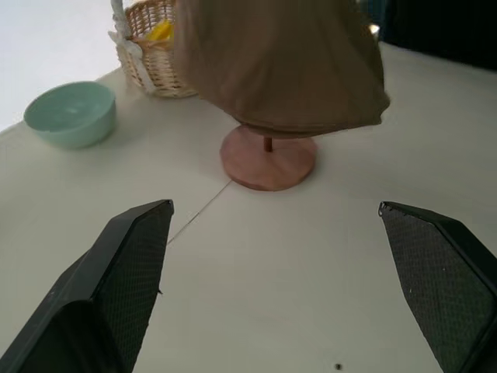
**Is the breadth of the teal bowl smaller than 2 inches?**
no

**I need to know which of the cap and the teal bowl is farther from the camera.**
teal bowl

